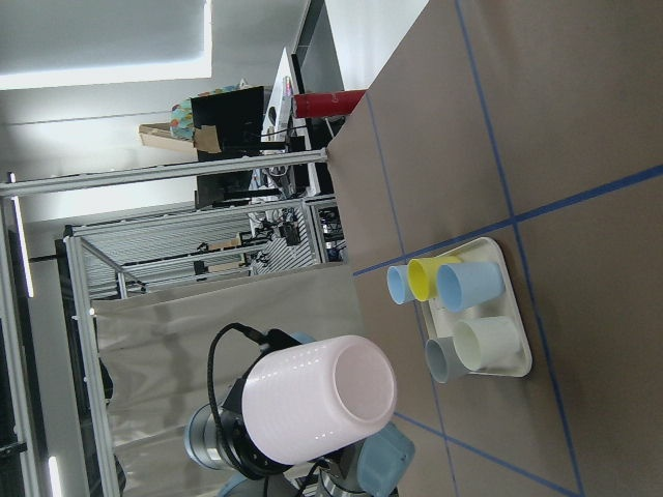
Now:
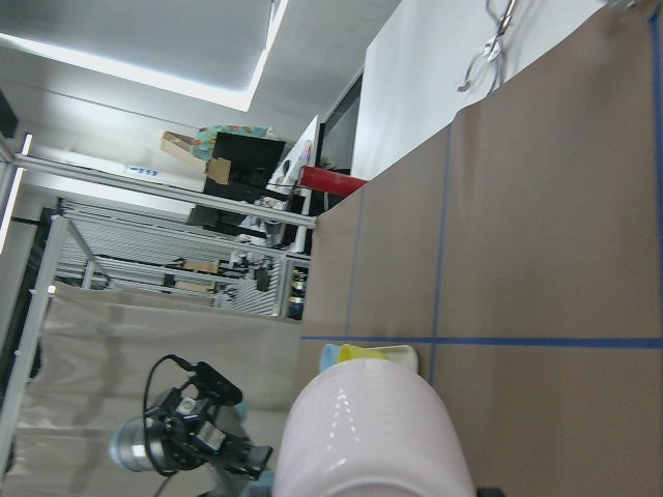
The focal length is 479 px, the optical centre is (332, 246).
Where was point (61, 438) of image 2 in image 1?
[158, 444]
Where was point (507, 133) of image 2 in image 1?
out of view
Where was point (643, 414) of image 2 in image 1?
out of view
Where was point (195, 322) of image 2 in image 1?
[242, 294]
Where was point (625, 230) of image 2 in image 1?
out of view
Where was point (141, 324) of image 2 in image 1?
[191, 314]
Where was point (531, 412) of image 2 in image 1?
out of view
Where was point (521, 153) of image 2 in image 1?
out of view
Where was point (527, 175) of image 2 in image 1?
out of view
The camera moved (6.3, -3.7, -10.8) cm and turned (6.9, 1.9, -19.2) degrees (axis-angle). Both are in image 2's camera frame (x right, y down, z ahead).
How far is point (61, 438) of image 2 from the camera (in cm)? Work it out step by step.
Match in image 1: (158, 444)
Lens distortion: small
Corrected for the turn = (158, 444) rotated by (-6.9, -1.9, 19.2) degrees = (61, 440)
Shift in y = 440 − 438 = 2 px, too small to triangulate
Depth by eye ≈ 163.6 cm
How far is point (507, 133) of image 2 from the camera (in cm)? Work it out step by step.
Match in image 1: out of view, so can't triangulate
Depth by eye ≈ 69.4 cm
